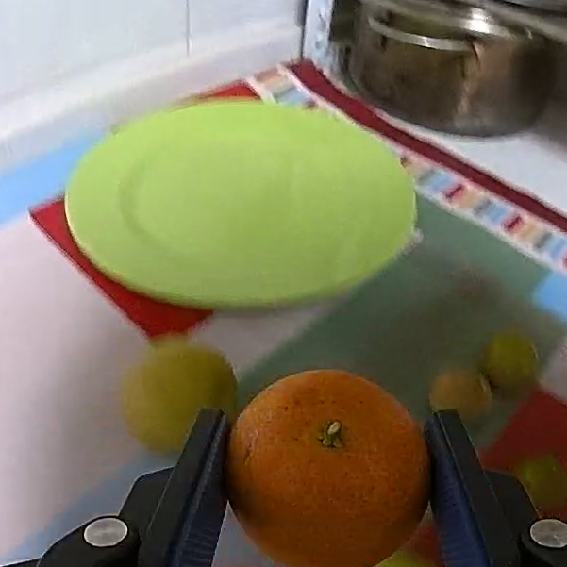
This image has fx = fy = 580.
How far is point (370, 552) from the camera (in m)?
0.09
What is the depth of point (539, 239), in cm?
38.2
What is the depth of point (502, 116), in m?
0.47
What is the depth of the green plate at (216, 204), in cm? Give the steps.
Actual size ≈ 21.8 cm
Edge pixels: (65, 203), (415, 203)
Size in pixels = 415 - 65 = 350 px
Depth = focal length * actual size / size in pixels = 580 * 21.8 / 350 = 36.1 cm
